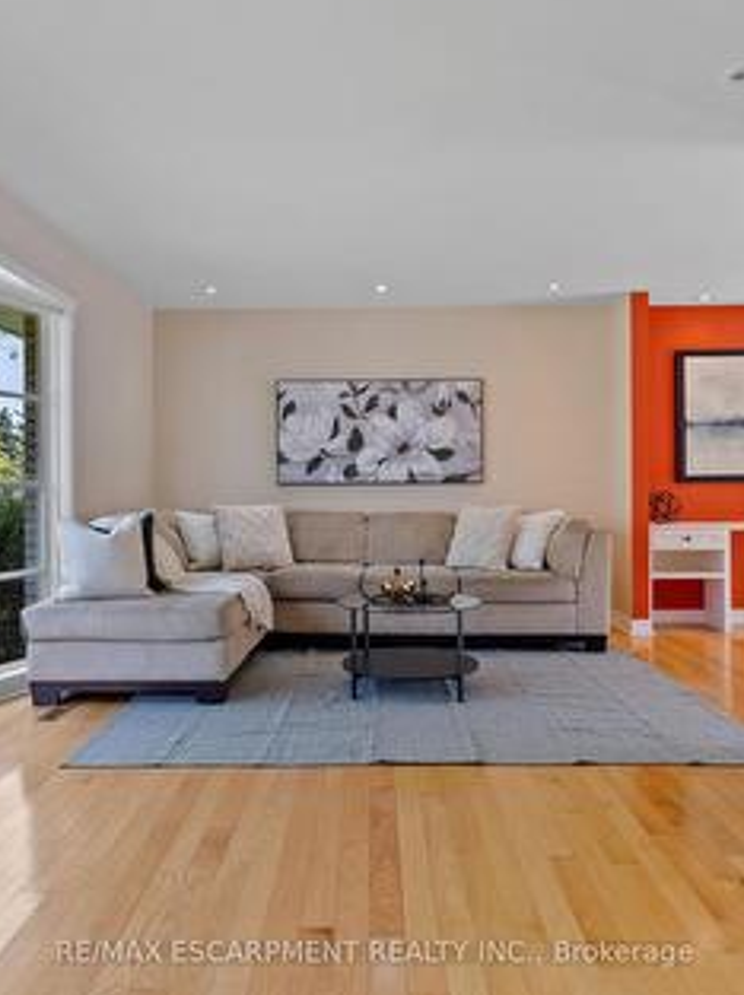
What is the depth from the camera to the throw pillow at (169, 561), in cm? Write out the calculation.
Edge pixels: (154, 528), (181, 582)
Real size parallel to the image plane ≈ 35.8 cm
Size in the image = √((181 − 154)² + (582 − 528)²) = 60 px
Focal length ≈ 830 px
Depth = focal length × real size / size in the image = 830 × 35.8 / 60 = 495.2 cm
